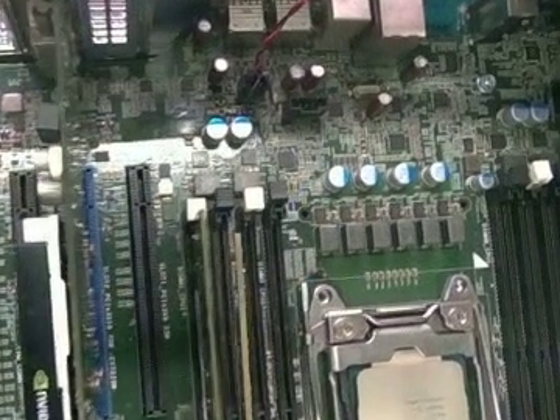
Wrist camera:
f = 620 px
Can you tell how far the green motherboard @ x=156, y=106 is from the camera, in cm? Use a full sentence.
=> From where the picture was taken, the green motherboard @ x=156, y=106 is about 23 centimeters away.
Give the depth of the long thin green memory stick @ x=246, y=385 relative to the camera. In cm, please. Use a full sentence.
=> Measured from the camera, the long thin green memory stick @ x=246, y=385 is 22 centimeters away.
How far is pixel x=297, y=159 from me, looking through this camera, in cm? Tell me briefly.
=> Pixel x=297, y=159 appears at a camera distance of 24 centimeters.
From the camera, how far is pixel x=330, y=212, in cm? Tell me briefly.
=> The camera depth at pixel x=330, y=212 is 24 centimeters.
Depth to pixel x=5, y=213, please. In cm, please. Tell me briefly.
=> Pixel x=5, y=213 lies at roughly 21 centimeters from the camera.
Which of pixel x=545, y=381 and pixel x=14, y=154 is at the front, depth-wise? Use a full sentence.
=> The nearer to the camera, of pixel x=545, y=381 and pixel x=14, y=154, is pixel x=14, y=154.
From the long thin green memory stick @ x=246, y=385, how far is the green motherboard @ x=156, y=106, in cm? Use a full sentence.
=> The 3D distance between the long thin green memory stick @ x=246, y=385 and the green motherboard @ x=156, y=106 comes to 11 centimeters.
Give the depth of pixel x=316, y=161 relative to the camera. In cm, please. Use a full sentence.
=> In this image, the depth of pixel x=316, y=161 is roughly 24 centimeters.
